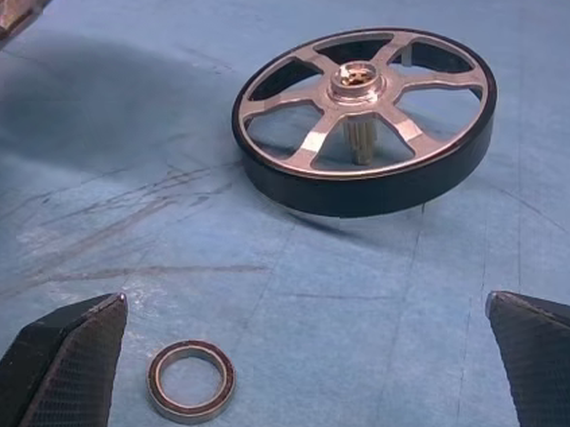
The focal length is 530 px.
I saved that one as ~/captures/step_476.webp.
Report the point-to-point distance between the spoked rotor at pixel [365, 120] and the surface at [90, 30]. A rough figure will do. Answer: It's about 14 centimetres.
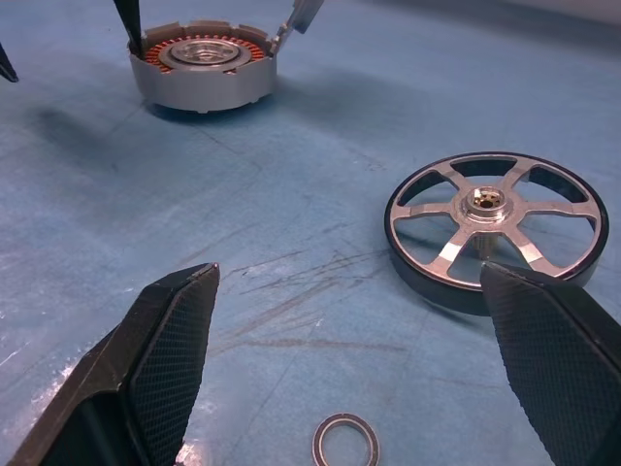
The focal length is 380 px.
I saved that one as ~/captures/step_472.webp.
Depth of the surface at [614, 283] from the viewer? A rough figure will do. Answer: Estimated at 18 centimetres.
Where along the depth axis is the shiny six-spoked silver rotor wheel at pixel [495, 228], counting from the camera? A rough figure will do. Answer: It's 16 centimetres away.
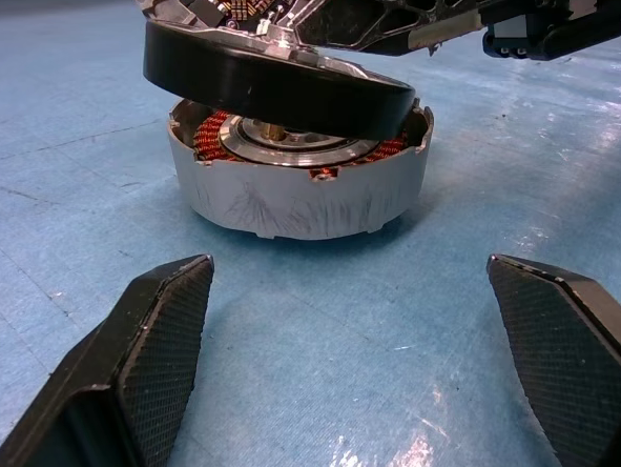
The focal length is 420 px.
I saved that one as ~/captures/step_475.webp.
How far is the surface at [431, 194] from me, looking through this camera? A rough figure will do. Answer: 17 centimetres from the camera.
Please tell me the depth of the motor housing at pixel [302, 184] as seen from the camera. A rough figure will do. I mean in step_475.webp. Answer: I'd estimate 12 centimetres.
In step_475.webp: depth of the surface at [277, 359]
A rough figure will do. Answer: 11 centimetres, roughly.
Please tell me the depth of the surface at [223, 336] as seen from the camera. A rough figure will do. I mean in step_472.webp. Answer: 15 centimetres.
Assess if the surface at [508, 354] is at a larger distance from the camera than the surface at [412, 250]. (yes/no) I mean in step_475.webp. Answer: No
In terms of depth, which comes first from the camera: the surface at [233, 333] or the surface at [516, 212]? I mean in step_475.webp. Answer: The surface at [233, 333], by the look of it.
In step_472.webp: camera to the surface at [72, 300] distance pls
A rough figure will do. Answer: Depth: 16 centimetres.
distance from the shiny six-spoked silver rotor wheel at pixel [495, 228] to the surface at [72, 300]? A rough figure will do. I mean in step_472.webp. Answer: Roughly 18 centimetres.
